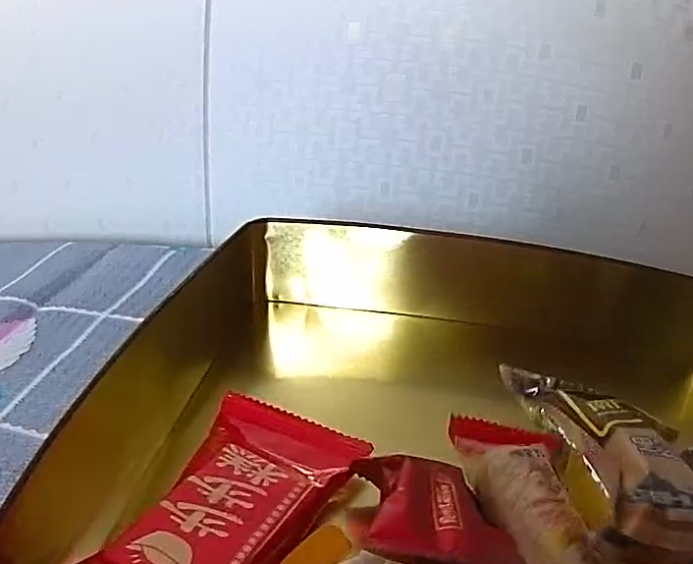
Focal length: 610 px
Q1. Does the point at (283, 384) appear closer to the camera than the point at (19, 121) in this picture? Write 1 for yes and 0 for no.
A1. 1

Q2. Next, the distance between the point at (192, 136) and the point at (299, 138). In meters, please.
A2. Roughly 0.083 metres.

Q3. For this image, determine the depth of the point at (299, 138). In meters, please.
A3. Roughly 0.428 metres.

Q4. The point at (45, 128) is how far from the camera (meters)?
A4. 0.458 metres, roughly.

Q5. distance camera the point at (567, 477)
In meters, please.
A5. About 0.192 metres from the camera.

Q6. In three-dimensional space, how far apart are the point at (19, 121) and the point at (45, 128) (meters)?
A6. Somewhere around 0.031 metres.

